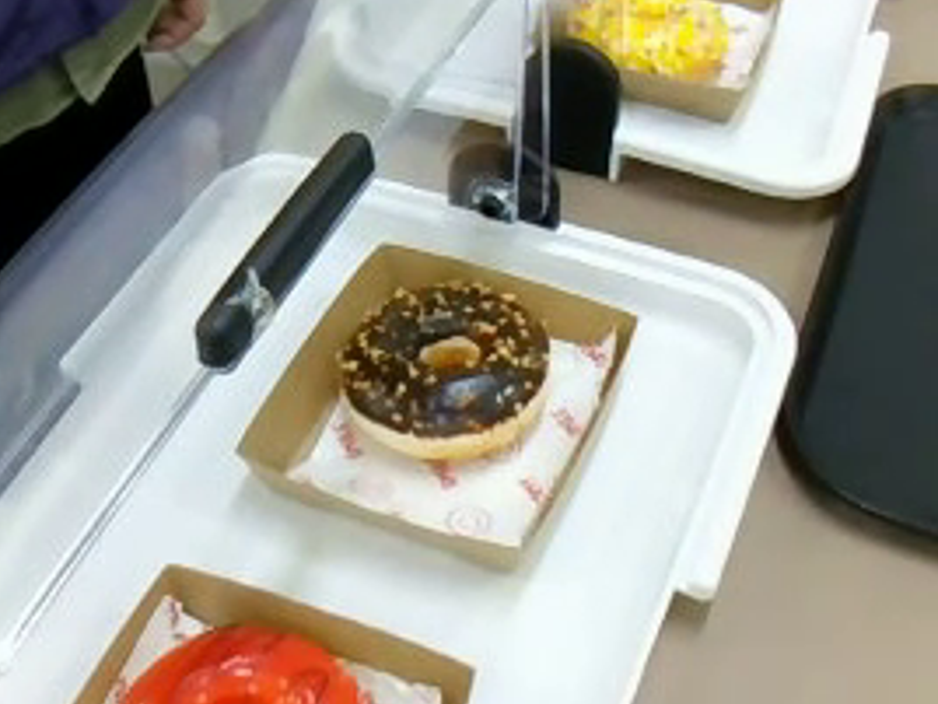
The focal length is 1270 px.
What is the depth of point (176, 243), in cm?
41.3
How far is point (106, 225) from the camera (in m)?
0.421
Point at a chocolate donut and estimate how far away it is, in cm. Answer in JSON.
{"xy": [446, 366], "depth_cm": 55.2}
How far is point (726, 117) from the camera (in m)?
0.674
